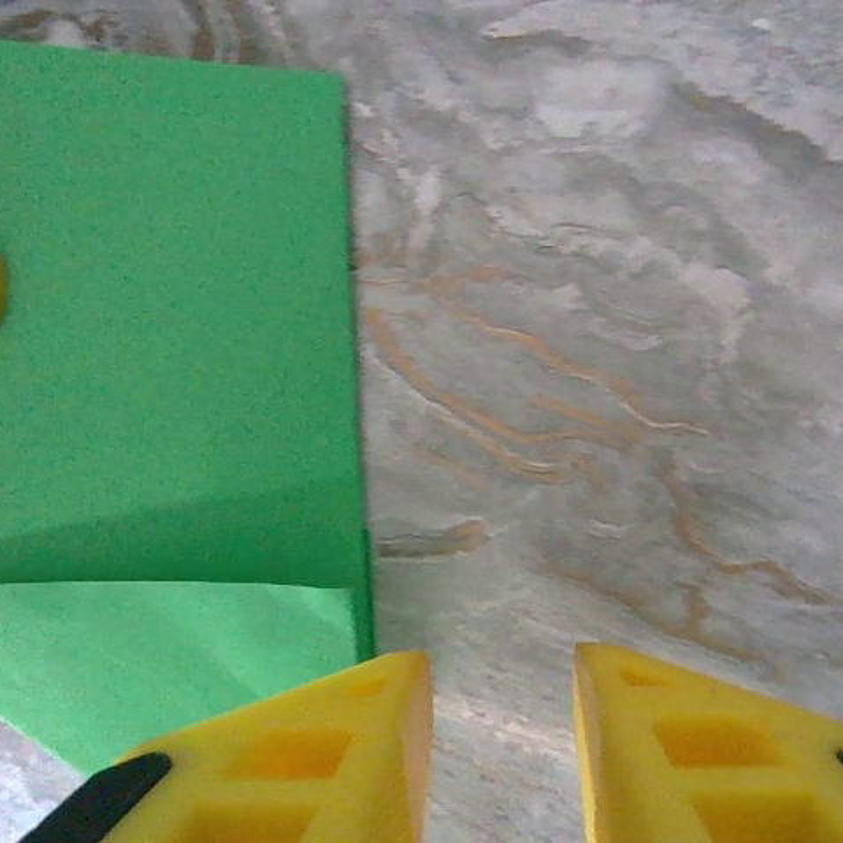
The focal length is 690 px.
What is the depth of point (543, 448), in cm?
13.4
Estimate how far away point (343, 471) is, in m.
0.143
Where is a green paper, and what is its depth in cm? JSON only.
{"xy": [148, 431], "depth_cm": 13.4}
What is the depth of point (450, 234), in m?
0.139
